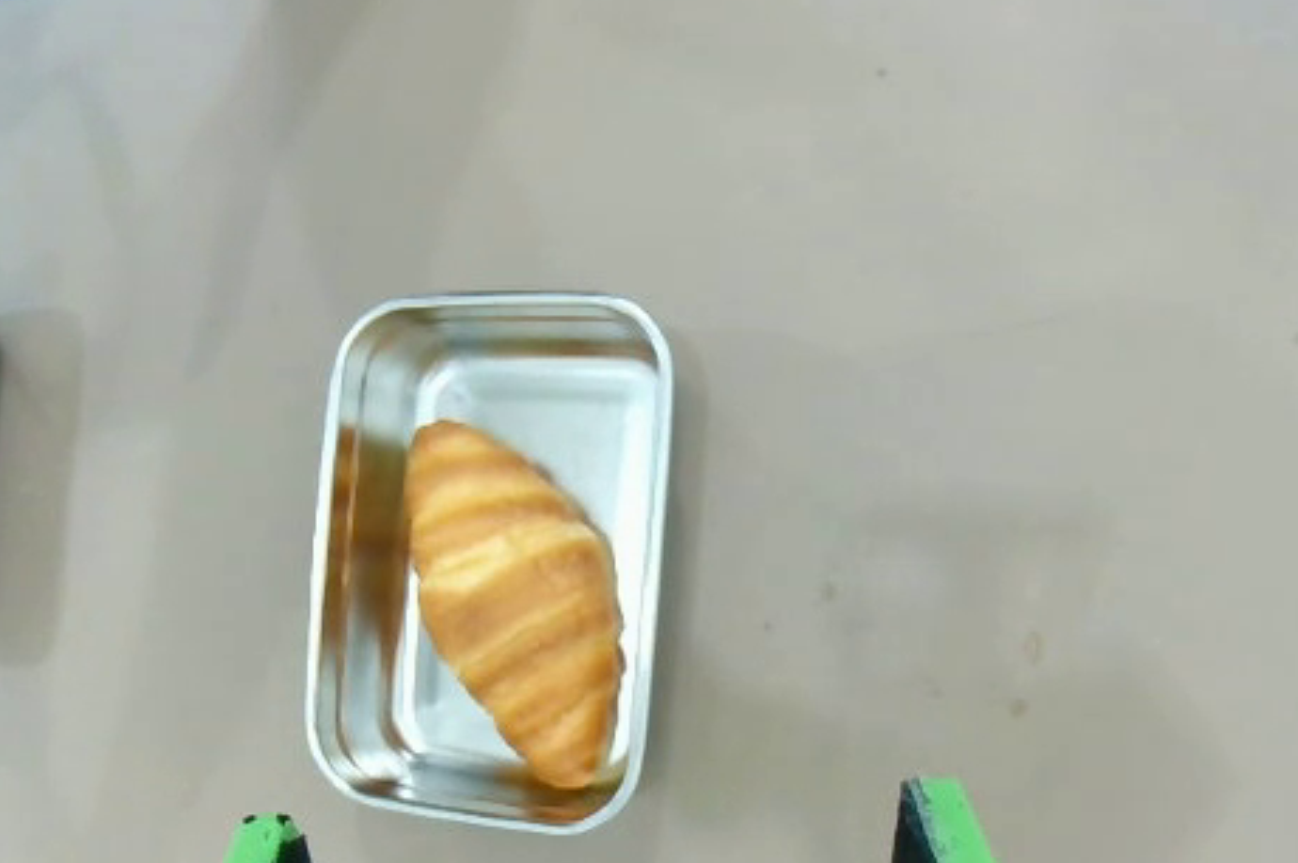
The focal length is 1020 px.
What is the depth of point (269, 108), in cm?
43.7
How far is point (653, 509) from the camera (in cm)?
35.4
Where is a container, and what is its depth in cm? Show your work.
Location: (562, 379)
Edge pixels: (467, 822), (507, 294)
Apparent size = √((507 - 467)² + (822 - 294)²) = 530 px
True size ≈ 19.1 cm
Depth = focal length × true size / apparent size = 1020 × 19.1 / 530 = 36.8 cm
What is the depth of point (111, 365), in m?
0.460
